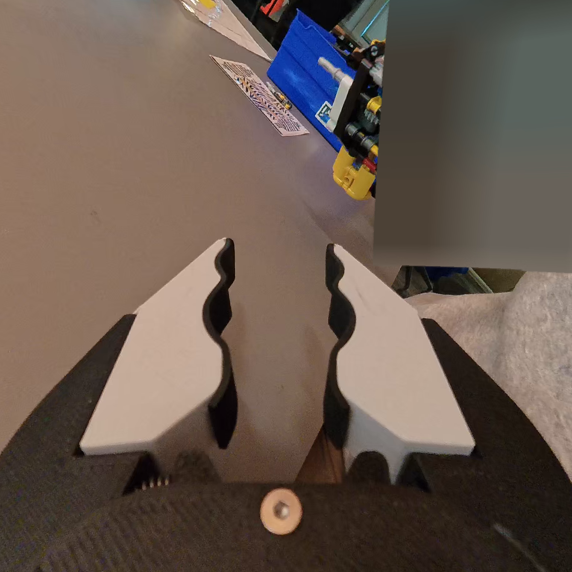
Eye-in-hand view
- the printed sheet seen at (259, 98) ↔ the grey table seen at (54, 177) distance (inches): 14.8
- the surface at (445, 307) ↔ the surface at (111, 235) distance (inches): 10.1
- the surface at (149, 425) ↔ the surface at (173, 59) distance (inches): 16.5
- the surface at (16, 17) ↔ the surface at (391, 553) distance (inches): 14.1
